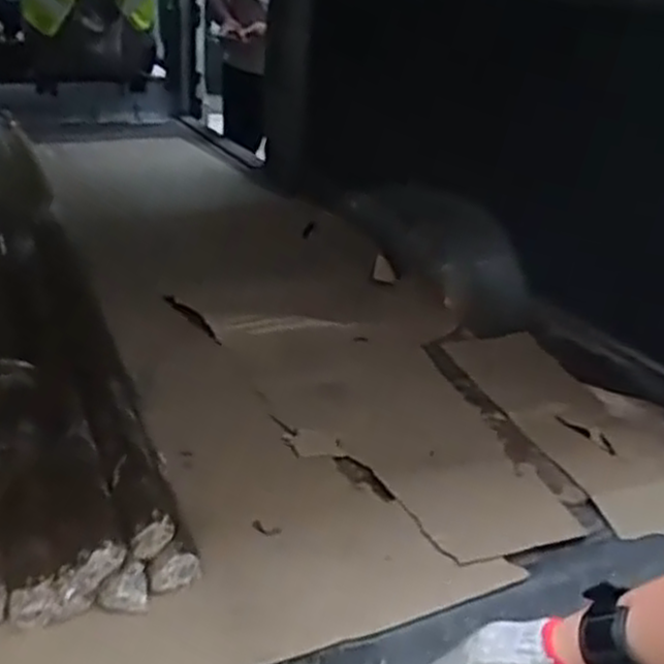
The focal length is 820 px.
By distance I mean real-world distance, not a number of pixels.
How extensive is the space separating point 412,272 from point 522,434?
0.559 meters

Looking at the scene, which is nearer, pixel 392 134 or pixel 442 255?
pixel 442 255

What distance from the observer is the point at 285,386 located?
135.2 cm

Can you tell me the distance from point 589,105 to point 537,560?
0.768m

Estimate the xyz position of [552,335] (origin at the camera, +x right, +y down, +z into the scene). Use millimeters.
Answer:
(425, 6, 1600)

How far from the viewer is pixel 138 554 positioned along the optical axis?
92.3 cm

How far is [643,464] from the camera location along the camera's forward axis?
1.225 meters

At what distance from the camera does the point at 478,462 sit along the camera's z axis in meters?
1.214

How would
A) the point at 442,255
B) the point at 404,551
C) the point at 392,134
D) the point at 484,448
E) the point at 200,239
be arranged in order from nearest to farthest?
the point at 404,551
the point at 484,448
the point at 442,255
the point at 392,134
the point at 200,239

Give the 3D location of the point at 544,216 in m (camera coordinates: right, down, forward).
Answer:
(0.437, -0.238, 1.704)

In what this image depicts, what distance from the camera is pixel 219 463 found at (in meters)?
1.150

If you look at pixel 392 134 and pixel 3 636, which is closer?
pixel 3 636

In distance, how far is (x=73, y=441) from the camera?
103.3 centimetres

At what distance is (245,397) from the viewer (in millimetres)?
1302

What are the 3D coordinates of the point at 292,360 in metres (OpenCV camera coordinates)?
(-0.069, 0.051, 1.435)

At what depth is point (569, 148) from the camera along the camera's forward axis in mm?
1533

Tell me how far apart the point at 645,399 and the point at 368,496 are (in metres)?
0.610

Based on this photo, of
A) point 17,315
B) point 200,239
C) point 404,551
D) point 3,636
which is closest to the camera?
point 3,636

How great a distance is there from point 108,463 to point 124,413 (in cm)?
14.9

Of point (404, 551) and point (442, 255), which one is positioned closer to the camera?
point (404, 551)

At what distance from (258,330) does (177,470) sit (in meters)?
0.425

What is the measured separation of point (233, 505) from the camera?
3.478 feet

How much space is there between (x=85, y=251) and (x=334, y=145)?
66.3cm
